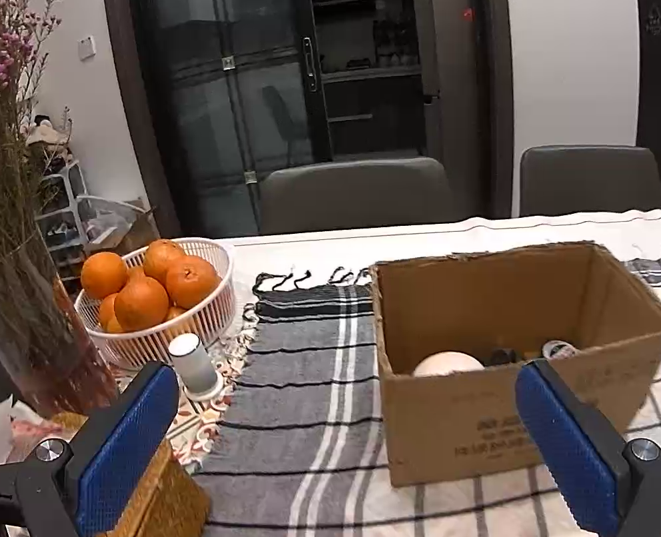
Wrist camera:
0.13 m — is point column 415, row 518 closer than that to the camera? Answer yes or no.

No

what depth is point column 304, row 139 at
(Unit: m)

1.6 m

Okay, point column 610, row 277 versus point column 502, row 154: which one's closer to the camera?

Point column 610, row 277

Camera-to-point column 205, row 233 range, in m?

1.9 m

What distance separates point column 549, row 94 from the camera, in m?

1.3 m

